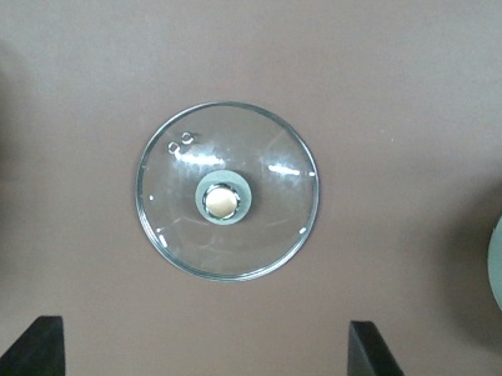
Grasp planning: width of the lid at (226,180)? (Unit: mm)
239 mm

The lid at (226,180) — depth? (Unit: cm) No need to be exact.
59 cm

